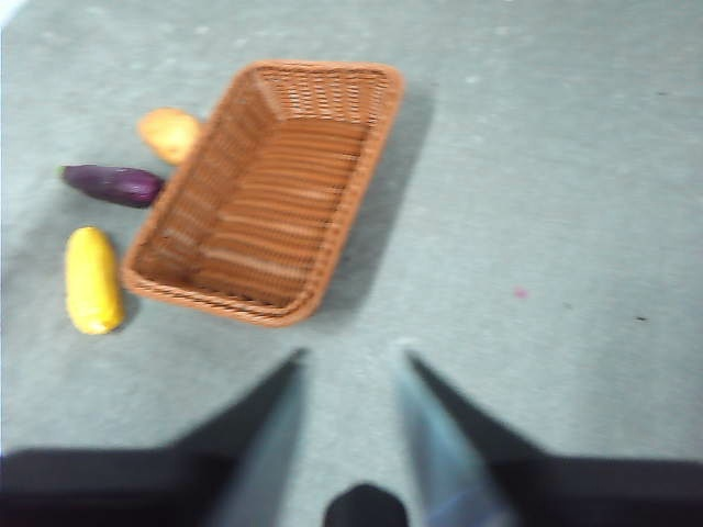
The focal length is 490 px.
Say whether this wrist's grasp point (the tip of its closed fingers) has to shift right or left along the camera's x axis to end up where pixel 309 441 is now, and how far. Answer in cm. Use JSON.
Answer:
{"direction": "left", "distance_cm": 4.0}

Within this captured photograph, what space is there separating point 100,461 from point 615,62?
58.3cm

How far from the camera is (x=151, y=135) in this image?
21.01 inches

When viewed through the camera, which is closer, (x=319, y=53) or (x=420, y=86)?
(x=420, y=86)

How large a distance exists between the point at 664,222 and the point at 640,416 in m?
0.165

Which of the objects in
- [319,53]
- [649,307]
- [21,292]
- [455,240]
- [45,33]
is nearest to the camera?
[649,307]

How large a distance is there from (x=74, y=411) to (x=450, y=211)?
0.384 meters

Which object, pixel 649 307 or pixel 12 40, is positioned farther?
pixel 12 40

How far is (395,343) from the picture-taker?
41.0 centimetres

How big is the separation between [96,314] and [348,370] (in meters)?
0.243

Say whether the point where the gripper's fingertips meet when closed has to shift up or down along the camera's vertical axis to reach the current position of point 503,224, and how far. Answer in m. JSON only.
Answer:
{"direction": "up", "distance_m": 0.059}

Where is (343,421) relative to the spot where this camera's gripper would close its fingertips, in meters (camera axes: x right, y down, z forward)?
(-0.013, 0.099, 0.255)

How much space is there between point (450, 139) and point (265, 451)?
459 millimetres

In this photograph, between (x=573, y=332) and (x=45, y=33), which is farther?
(x=45, y=33)

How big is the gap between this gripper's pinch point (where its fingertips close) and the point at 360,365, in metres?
0.280

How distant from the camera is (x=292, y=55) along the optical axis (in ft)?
2.046

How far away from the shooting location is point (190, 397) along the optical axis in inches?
16.77

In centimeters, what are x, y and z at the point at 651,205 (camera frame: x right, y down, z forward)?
(24.8, -4.8, 42.3)

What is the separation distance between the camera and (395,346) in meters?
0.408

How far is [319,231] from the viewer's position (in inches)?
18.88

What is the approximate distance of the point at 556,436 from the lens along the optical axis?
1.155 ft

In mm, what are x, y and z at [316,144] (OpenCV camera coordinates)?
(-47, -127, 536)

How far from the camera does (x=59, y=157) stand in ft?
2.033

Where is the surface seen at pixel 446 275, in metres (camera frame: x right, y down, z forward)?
(0.075, 0.011, 0.429)

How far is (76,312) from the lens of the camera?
46.4 centimetres

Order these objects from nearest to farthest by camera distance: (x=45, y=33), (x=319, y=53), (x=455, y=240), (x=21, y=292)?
(x=455, y=240) → (x=21, y=292) → (x=319, y=53) → (x=45, y=33)

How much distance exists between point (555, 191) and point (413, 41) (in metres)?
0.269
